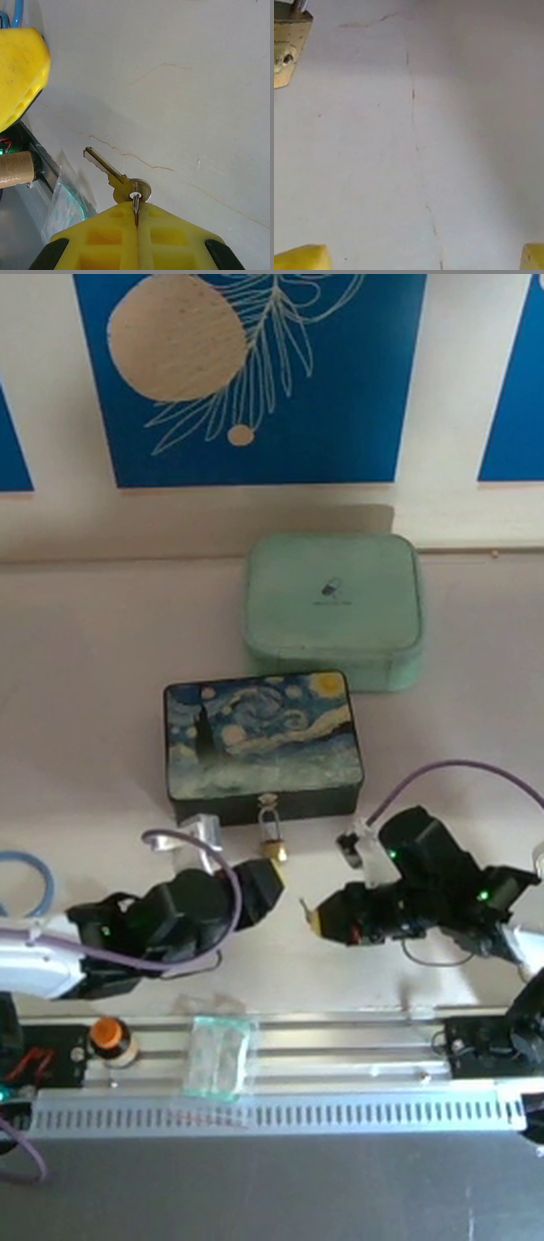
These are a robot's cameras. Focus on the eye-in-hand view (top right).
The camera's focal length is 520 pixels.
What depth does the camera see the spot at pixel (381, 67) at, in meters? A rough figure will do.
~0.21 m
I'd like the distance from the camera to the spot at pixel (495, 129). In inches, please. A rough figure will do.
~11 in
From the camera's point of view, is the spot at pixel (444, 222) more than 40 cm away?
no
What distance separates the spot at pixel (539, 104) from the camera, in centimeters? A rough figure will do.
~31 cm
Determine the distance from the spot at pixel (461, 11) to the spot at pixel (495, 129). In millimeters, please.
~63 mm
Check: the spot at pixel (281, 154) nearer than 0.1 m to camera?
no
